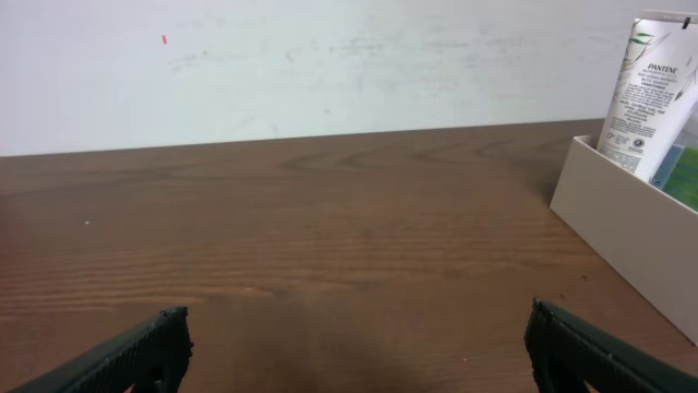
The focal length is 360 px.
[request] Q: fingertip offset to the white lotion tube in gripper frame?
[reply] 25.5 centimetres to the right, 2.1 centimetres up and 23.2 centimetres forward in the hand's frame.
